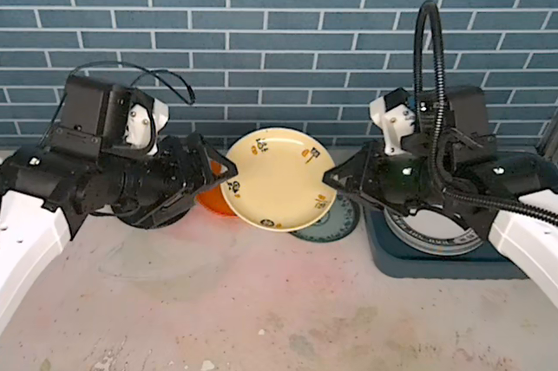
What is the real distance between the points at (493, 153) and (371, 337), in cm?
42.5
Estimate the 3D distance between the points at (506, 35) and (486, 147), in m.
0.545
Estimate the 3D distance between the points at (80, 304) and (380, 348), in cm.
47.9
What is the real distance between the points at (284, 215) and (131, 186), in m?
0.228
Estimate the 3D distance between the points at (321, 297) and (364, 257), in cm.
11.3
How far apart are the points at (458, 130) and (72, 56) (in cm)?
71.9
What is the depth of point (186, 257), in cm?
109.4
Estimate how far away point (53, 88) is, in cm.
118.4
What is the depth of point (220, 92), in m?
1.187
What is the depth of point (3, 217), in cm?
53.1
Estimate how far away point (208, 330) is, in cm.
100.0
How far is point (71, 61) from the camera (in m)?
1.130
